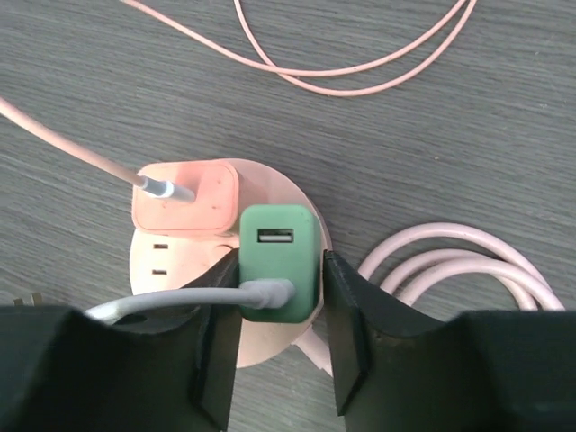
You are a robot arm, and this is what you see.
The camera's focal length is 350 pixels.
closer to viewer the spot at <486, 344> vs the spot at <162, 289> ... The spot at <486, 344>.
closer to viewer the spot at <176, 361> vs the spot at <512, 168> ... The spot at <176, 361>.
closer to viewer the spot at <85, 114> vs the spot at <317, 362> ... The spot at <317, 362>.
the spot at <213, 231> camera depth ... 13 centimetres.
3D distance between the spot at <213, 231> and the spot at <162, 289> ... 6 centimetres.
